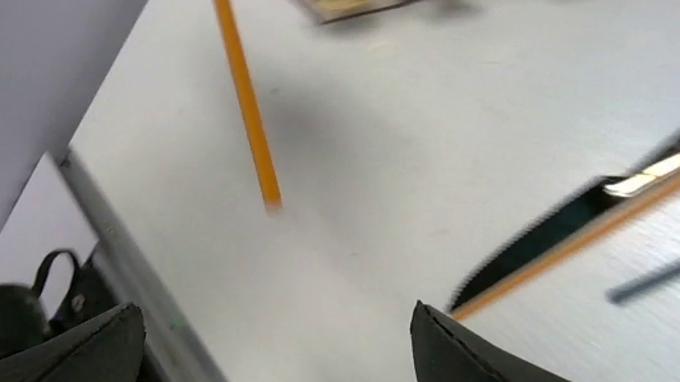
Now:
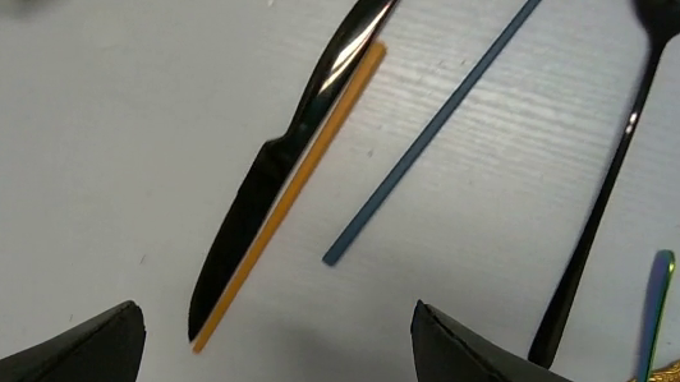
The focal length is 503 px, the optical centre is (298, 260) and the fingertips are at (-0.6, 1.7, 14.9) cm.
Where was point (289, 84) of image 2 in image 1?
[648, 134]
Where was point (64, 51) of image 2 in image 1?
[456, 54]
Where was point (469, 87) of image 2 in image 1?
out of view
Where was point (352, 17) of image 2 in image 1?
out of view
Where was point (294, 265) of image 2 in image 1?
[580, 286]
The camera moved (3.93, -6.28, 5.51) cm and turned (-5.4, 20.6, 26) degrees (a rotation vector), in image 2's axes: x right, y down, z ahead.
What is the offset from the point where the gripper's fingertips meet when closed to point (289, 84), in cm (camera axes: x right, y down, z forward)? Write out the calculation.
Match in image 1: (648, 134)
Lens distortion: small
With the camera's turn undone = (648, 134) rotated by (5.4, -20.6, -26) degrees = (352, 14)
Disparity in y = 14 - 84 = -70 px
Pixels from centre = 14 - 260 = -246 px
Depth = (focal length × move down - pixels from centre × move ahead) / disparity = (503 × (-6.28) - (-246) × 5.51) / (-70) = (-3158.84 - (-1355.46)) / (-70) = -1803.38 / (-70) = 25.8 cm
Right of the camera = (x - centre x) × depth / focal length = (289 - 298) × 25.8 / 503 = -0.5 cm
Down from the camera = (y - centre y) × depth / focal length = (84 - 260) × 25.8 / 503 = -9.0 cm
From the fingertips = (right, down, depth) - fingertips = (-0.5, -9.0, 25.8) - (-0.6, 1.7, 14.9) = (0.1, -10.7, 10.9) cm
Between the fingers? no
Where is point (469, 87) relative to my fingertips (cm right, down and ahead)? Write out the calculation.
Match in image 1: out of view, so can't triangulate
Estimated depth ≈ 22.8 cm
Right of the camera ≈ 7.9 cm
Down from the camera ≈ -7.9 cm
From the fingertips = (right, down, depth) - fingertips = (7.9, -7.9, 22.8) - (-0.6, 1.7, 14.9) = (8.5, -9.6, 7.9) cm
Between the fingers? no
